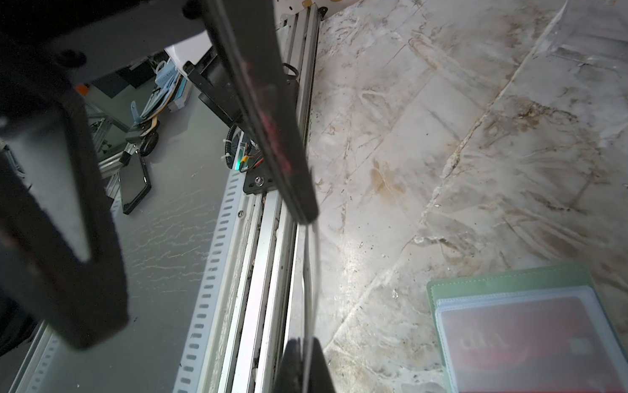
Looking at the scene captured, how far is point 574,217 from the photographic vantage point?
0.221 meters

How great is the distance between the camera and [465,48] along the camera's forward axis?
1.116 feet

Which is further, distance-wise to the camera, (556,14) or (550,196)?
(556,14)

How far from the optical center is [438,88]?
33.3 centimetres

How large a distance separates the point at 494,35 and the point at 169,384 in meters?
0.533

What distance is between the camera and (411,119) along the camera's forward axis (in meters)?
0.333

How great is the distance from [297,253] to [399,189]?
0.131 m

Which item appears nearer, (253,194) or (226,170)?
(253,194)

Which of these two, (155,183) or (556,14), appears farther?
(155,183)

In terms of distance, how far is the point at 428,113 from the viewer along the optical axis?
1.065ft

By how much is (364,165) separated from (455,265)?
0.462 feet

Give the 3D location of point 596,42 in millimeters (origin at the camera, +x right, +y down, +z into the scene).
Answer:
(255, -130, 265)

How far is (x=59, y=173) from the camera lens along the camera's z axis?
0.068m

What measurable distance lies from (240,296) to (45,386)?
0.409m

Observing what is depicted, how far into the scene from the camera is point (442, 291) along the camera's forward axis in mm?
235

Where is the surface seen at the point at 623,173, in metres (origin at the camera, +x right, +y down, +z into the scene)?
(0.228, -0.016, 0.219)

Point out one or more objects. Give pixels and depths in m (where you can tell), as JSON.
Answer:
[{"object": "clear box", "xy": [605, 55]}, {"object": "open card holder", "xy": [508, 281], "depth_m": 0.217}]

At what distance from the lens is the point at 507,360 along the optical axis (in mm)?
195
